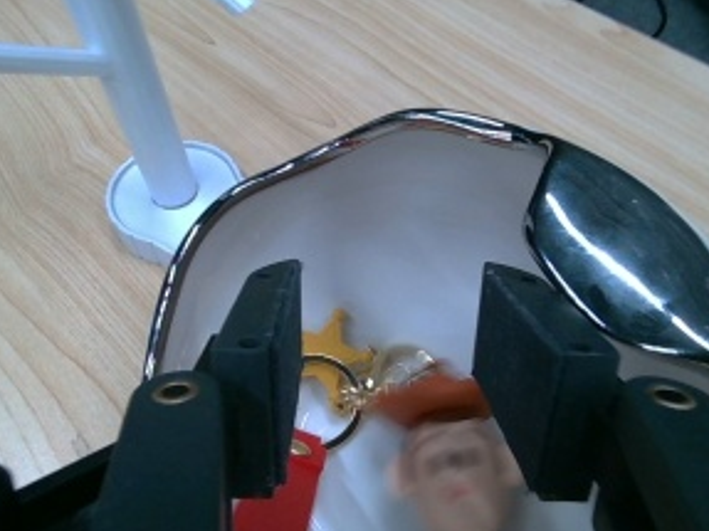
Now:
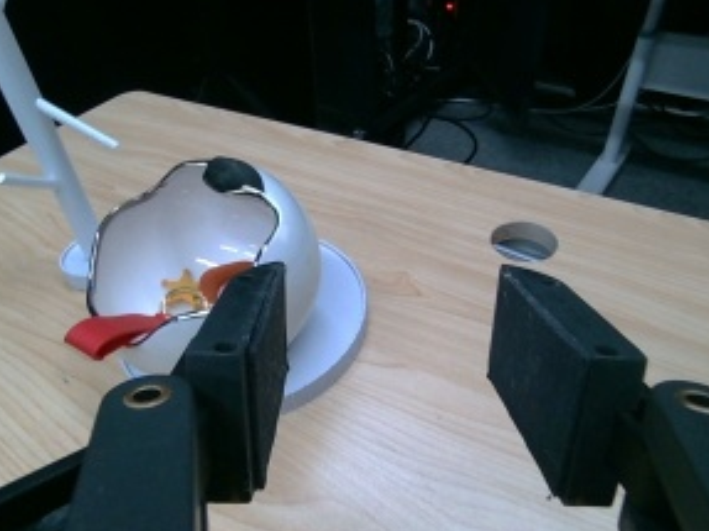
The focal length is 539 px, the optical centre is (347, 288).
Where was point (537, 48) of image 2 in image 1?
out of view
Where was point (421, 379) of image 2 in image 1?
out of view
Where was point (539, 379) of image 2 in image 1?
on the gripper
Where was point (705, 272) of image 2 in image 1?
out of view
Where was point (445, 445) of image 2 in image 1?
out of view
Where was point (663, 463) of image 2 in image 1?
on the gripper
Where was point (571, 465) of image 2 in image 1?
on the gripper
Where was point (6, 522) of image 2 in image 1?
on the gripper
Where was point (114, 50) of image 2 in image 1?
out of view
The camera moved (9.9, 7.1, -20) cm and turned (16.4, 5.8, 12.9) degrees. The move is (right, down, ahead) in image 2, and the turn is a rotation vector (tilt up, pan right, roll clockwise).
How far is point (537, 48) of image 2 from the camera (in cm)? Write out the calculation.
In image 1: out of view, so can't triangulate
Depth ≈ 137.8 cm
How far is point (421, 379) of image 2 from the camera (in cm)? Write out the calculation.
In image 1: out of view, so can't triangulate
Depth ≈ 32.6 cm
